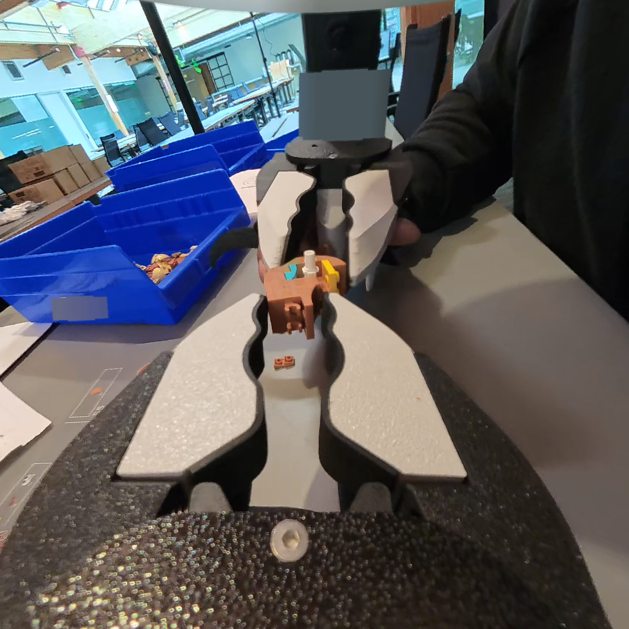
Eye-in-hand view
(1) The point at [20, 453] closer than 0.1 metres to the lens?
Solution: no
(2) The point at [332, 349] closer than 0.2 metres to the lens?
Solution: yes
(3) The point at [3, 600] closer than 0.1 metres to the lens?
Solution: yes
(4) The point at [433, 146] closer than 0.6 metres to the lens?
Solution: yes
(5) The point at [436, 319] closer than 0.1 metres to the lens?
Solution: no
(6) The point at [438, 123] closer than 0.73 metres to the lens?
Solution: yes
